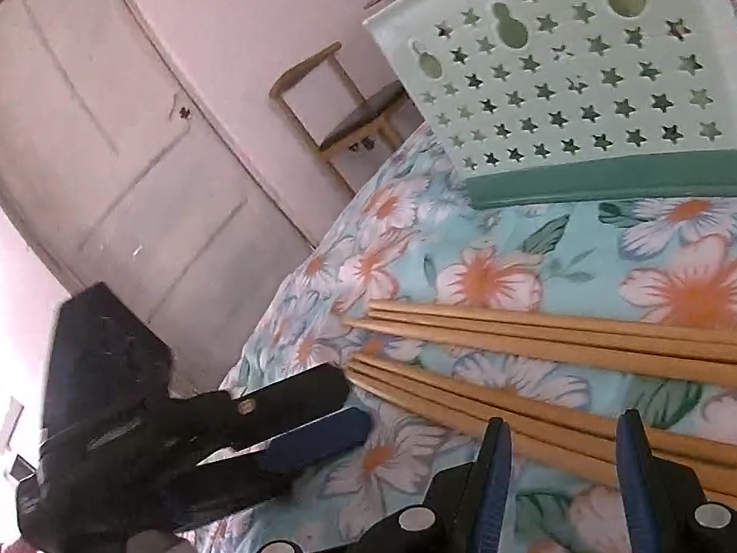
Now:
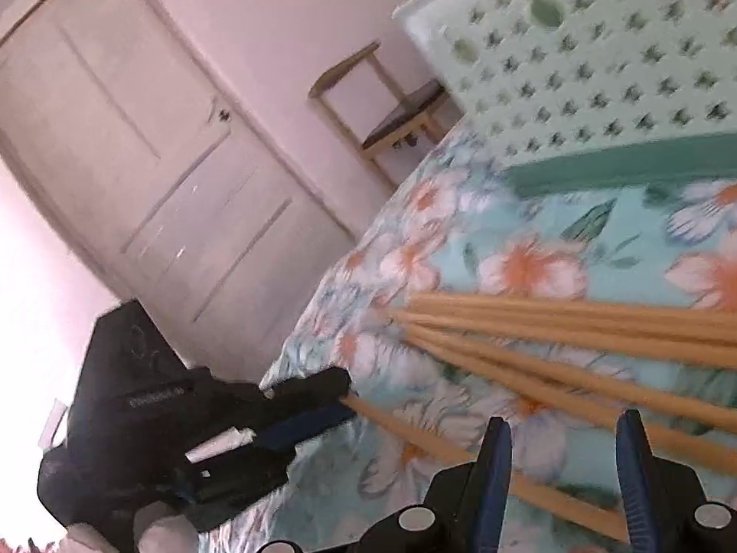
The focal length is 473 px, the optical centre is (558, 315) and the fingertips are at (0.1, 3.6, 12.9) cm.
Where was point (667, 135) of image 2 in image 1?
[623, 154]
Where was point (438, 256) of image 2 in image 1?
[397, 265]
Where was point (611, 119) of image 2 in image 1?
[569, 136]
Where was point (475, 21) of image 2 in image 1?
[442, 37]
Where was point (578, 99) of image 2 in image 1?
[539, 116]
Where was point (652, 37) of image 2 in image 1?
[613, 60]
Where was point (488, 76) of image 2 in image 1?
[452, 90]
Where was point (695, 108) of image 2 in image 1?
[650, 129]
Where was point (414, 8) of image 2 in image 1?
[383, 20]
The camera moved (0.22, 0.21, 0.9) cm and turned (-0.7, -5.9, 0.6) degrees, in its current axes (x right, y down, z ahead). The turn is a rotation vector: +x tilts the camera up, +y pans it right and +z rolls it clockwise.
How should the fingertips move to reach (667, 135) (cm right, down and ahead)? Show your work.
Match in image 1: (623, 154)
Lens distortion: too large to triangulate
Depth ≈ 20.3 cm
Right of the camera ≈ 5.0 cm
Down from the camera ≈ -8.3 cm
Offset = (right, down, depth) - fingertips = (5.0, -8.3, 20.3) - (0.1, 3.6, 12.9) = (4.9, -11.9, 7.4) cm
Between the fingers? no
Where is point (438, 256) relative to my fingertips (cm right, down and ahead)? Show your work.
Match in image 1: (397, 265)
Lens distortion: too large to triangulate
Depth ≈ 26.3 cm
Right of the camera ≈ -6.9 cm
Down from the camera ≈ -3.4 cm
Offset = (right, down, depth) - fingertips = (-6.9, -3.4, 26.3) - (0.1, 3.6, 12.9) = (-7.0, -7.0, 13.4) cm
Between the fingers? no
